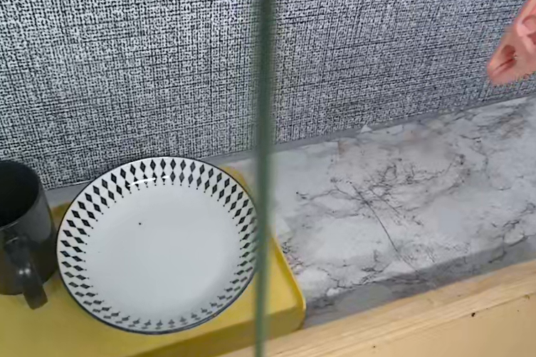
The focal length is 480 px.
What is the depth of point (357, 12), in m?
0.57
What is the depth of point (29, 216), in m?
0.41
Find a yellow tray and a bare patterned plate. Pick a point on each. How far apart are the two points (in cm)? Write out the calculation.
Yellow tray: at (48, 356), depth: about 42.1 cm
Bare patterned plate: at (156, 229), depth: about 51.4 cm
Difference across the image: about 12.3 cm
Depth difference = 51.4 - 42.1 = 9.3 cm
Total distance = sqrt(difference across the image^2 + depth difference^2) = sqrt(12.3^2 + 9.3^2) = 15.4 cm
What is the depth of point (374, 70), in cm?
63.9
